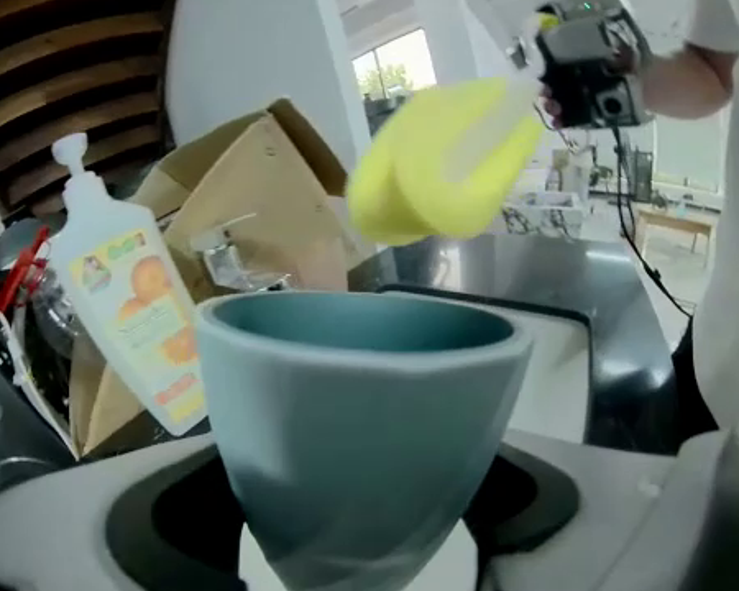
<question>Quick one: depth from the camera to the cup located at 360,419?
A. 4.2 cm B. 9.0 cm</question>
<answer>A</answer>
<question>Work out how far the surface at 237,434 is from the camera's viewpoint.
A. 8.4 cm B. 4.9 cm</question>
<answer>B</answer>
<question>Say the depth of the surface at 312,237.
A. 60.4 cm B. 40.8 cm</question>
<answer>B</answer>
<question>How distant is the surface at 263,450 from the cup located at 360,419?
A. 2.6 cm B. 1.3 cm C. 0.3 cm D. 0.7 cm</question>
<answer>A</answer>
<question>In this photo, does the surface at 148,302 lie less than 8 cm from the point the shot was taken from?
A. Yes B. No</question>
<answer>B</answer>
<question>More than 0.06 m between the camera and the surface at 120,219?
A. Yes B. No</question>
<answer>A</answer>
